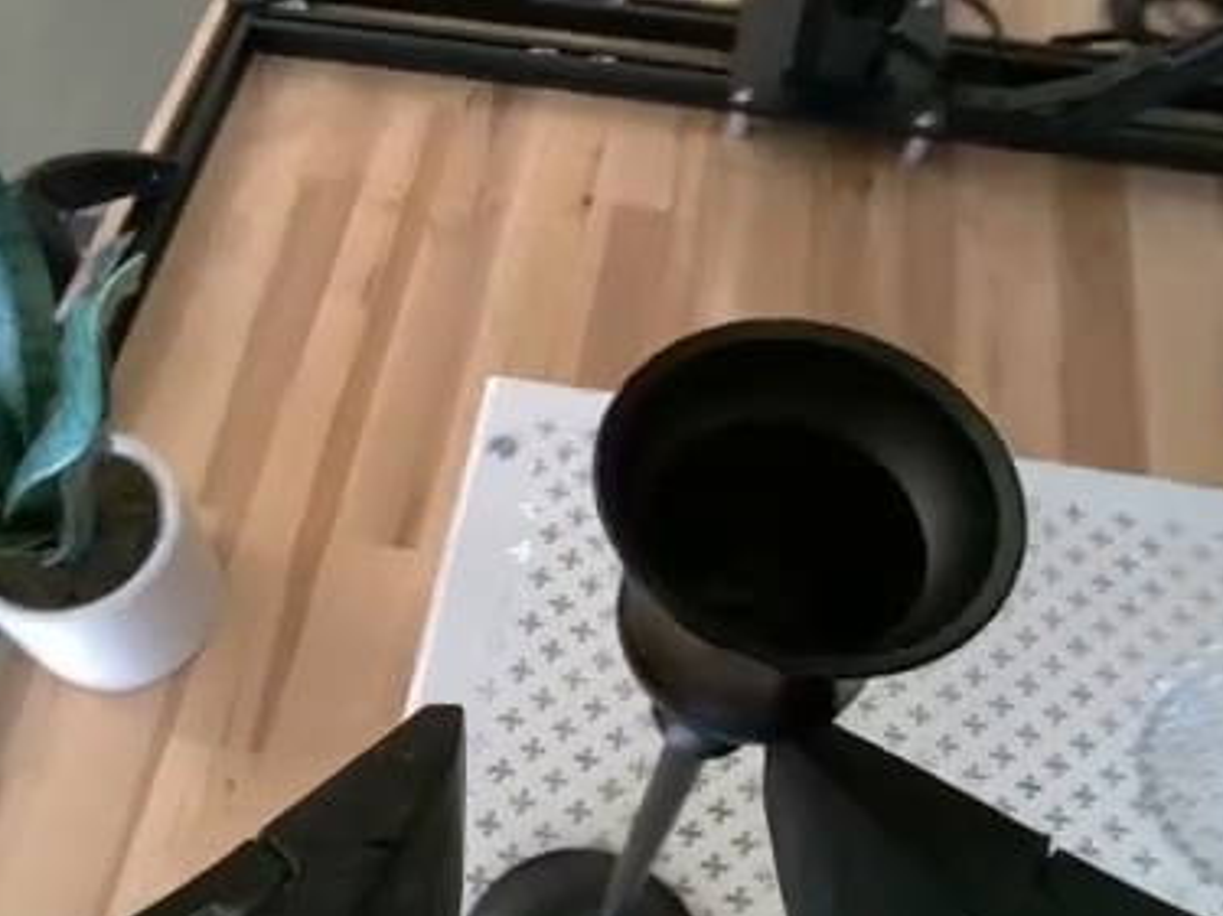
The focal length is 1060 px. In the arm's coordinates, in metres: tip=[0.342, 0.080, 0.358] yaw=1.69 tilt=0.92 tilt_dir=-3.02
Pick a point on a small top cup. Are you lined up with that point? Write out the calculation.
Small top cup: pixel (810, 516)
Where the gripper would land if it went straight down: (623, 775)
Offset right in the picture ≈ 0.017 m
Offset up in the picture ≈ 0.017 m
Picture right, in the arm's axes = (cos(yaw), sin(yaw)) = (cos(1.69), sin(1.69)) = (-0.119, 0.993)
Picture up, in the arm's axes = (-sin(yaw), cos(yaw)) = (-0.993, -0.119)
Move = offset right × picture right + offset up × picture up = 0.017 × (-0.119, 0.993) + 0.017 × (-0.993, -0.119) = (-0.019, 0.015) m
New position = tip + move = (0.342, 0.080) + (-0.019, 0.015) = (0.323, 0.095) m
Length of the move = √((-0.019)² + 0.015²) = 0.024 m
Lined up (within 0.02 m)? 0.024 ≥ 0.02, so no
